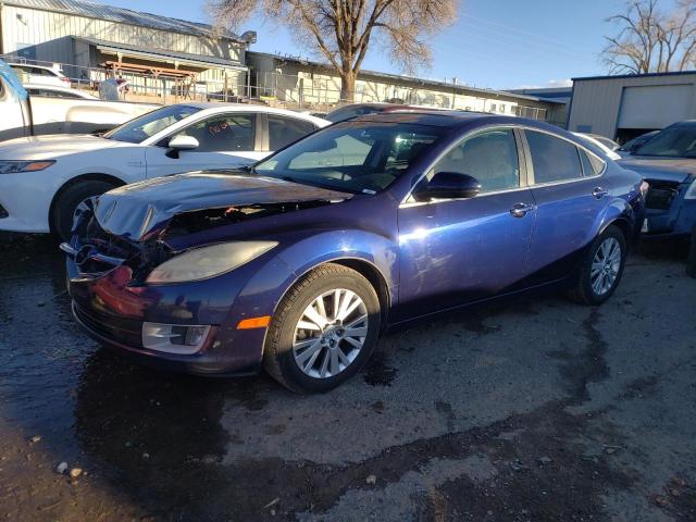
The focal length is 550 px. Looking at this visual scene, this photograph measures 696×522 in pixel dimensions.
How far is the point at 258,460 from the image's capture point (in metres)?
2.59

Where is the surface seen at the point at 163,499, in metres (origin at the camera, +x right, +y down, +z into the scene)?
(-0.77, 0.99, 2.30)

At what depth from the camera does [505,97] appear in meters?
46.4

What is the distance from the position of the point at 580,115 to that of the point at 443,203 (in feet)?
102

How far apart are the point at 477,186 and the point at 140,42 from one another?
3779 centimetres

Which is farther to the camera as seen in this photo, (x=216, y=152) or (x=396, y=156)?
(x=216, y=152)

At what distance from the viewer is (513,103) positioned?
153ft

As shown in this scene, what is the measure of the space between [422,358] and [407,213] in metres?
1.03

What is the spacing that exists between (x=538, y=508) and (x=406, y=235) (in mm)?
1628

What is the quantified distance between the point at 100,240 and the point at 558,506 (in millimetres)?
2773

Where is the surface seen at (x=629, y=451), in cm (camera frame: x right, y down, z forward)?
(143, 97, 281)

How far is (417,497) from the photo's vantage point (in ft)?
7.85

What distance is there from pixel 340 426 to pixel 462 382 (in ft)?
3.12

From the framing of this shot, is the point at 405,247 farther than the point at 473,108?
No

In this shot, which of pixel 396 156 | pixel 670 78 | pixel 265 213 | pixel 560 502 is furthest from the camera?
pixel 670 78

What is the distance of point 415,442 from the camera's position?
2.80 m

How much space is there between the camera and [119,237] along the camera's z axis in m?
3.13

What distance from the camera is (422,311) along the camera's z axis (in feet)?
11.7

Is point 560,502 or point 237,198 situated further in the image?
point 237,198

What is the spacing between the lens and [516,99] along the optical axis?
47188 mm

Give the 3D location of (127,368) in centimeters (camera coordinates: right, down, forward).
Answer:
(-134, 65, 337)

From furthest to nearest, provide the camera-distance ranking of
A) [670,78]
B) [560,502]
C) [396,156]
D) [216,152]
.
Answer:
[670,78], [216,152], [396,156], [560,502]

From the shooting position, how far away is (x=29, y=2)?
3262 cm
